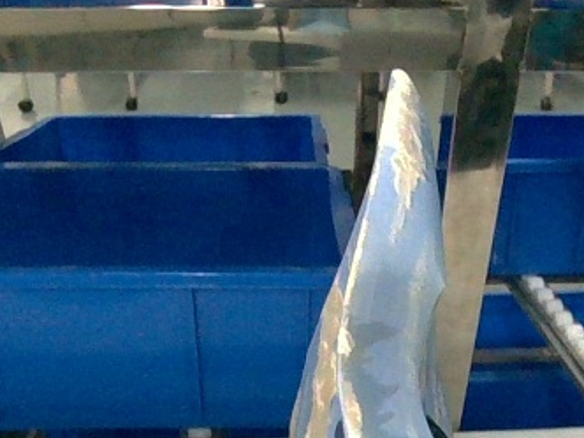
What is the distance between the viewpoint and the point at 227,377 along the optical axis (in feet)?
2.086

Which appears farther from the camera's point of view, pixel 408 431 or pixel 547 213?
pixel 547 213

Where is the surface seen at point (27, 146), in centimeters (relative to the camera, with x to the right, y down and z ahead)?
(-39.6, -10.7, 111.0)

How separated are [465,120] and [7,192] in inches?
26.69

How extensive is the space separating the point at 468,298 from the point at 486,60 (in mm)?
173

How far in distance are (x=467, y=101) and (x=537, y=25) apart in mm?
57

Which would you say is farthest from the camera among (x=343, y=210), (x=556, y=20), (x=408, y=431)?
(x=343, y=210)

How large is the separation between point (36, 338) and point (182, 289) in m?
0.139

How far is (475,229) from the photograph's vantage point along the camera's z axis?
471mm

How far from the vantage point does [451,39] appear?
41.2 cm

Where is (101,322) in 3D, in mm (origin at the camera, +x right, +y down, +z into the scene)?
(-163, 89, 615)

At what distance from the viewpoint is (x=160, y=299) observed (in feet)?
1.984

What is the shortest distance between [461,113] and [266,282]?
0.234 m

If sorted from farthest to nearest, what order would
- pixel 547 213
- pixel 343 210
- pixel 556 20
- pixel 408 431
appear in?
pixel 547 213 > pixel 343 210 > pixel 556 20 > pixel 408 431

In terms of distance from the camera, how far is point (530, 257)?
98.5 centimetres

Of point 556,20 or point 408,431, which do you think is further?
point 556,20

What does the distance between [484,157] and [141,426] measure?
0.407 m

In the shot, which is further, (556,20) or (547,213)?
(547,213)

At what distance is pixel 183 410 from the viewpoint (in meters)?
0.647

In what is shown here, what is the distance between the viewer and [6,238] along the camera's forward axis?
3.082 feet

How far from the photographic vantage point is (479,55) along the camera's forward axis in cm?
41.1

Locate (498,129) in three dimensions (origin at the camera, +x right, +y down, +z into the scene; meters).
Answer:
(0.127, -0.055, 0.434)

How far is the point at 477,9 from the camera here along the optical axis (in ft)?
1.304
